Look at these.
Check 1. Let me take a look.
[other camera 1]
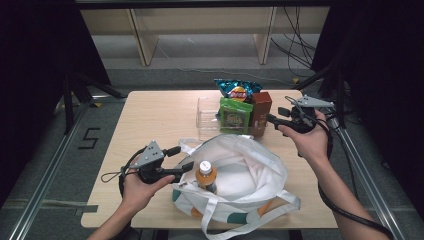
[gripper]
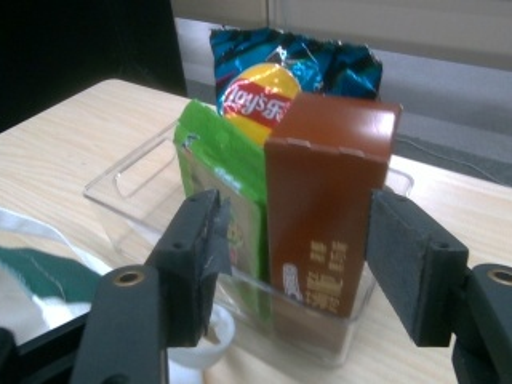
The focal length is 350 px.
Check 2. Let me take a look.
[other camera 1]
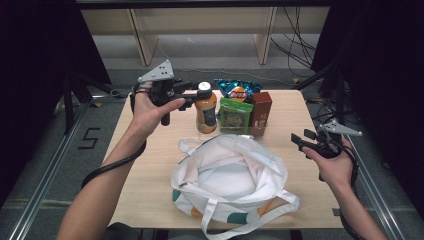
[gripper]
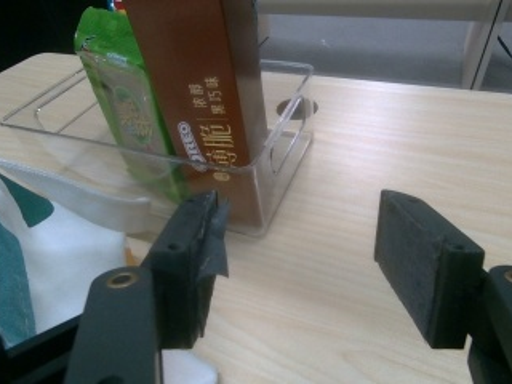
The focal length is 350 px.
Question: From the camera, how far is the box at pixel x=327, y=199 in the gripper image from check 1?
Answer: 16.0 centimeters

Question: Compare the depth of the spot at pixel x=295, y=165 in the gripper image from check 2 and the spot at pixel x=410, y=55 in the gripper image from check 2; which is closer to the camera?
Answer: The spot at pixel x=295, y=165 in the gripper image from check 2

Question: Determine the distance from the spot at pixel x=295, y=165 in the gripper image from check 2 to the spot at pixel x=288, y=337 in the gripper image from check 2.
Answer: 16.1 centimeters

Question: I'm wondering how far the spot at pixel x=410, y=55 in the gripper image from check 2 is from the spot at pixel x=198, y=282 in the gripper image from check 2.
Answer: 209.1 centimeters

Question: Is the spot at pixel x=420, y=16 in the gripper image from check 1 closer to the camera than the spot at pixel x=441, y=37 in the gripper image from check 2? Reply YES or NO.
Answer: YES

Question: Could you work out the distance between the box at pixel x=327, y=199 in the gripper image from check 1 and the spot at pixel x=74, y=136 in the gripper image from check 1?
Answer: 48.7 centimeters

